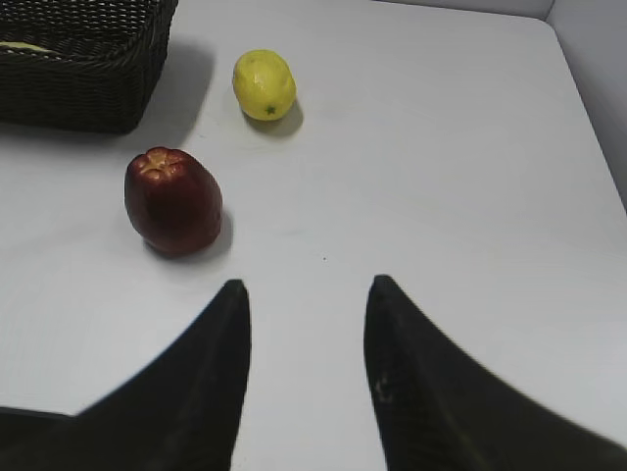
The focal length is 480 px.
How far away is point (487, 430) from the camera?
64mm

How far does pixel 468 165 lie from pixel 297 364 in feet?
0.729

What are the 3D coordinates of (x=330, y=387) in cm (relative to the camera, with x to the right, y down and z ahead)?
(0.9, 10.6, 30.2)

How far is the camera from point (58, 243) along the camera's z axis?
372 millimetres

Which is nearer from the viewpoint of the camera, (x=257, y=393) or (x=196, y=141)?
(x=257, y=393)

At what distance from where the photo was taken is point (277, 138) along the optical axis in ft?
1.426

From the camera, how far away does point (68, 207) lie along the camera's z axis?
0.393 m

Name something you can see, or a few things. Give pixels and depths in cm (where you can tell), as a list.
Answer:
- banana [25,46]
- basket [78,70]: 36.9 cm
- lemon [264,83]: 41.3 cm
- red apple [173,200]: 31.8 cm

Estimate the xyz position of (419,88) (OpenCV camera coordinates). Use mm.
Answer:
(103, -128, 478)

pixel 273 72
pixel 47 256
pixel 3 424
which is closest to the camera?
pixel 3 424

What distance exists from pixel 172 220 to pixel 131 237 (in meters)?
0.069

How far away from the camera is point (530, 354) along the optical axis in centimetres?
30.9

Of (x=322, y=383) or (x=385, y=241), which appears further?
(x=385, y=241)

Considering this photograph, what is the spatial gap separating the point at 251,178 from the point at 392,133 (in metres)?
0.135

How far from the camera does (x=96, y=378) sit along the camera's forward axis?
31.2cm

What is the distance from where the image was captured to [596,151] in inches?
16.58

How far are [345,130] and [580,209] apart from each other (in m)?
0.204

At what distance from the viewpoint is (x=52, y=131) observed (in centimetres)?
44.3
